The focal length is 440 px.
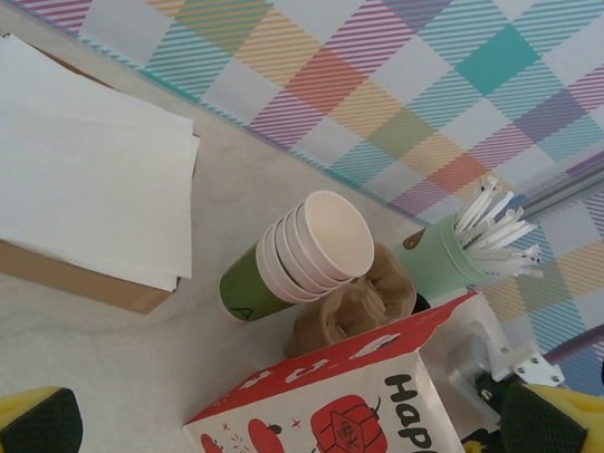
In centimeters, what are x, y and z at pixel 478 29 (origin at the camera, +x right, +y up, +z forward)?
(23.5, 26.2, 59.9)

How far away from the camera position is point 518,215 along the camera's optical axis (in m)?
0.676

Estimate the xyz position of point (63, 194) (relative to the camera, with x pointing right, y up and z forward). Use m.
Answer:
(-0.198, 0.026, 0.357)

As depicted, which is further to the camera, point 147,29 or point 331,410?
point 147,29

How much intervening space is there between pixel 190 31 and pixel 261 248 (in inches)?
12.68

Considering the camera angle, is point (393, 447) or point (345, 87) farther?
point (345, 87)

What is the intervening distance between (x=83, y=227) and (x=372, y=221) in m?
0.542

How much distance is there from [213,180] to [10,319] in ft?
0.973

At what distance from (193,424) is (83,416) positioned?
93mm

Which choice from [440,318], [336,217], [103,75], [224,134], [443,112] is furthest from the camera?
[443,112]

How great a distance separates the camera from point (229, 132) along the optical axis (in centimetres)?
64.4

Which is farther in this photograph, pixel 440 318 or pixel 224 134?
pixel 224 134

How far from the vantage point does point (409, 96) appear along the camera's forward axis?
0.683 meters

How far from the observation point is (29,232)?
32.4cm

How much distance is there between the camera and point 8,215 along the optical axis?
0.319m

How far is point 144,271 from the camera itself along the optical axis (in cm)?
37.5

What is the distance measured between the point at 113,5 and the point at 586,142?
2.620ft

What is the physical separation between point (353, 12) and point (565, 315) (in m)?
0.679

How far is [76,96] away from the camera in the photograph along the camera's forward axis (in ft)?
1.364

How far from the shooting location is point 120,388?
0.372m

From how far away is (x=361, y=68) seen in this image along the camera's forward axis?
634 millimetres

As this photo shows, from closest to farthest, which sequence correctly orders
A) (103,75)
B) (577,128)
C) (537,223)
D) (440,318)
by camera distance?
(440,318), (103,75), (577,128), (537,223)

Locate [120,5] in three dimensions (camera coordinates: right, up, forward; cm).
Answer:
(-21.9, 26.7, 52.6)
